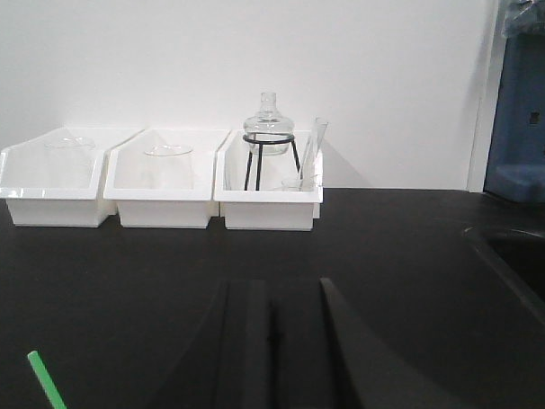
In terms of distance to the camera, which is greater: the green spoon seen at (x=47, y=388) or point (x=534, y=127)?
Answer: point (x=534, y=127)
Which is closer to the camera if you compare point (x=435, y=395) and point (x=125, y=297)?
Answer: point (x=435, y=395)
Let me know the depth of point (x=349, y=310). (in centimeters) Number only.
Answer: 9.9
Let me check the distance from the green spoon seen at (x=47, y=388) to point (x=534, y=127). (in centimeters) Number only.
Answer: 81.9
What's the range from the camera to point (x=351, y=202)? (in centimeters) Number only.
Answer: 78.0
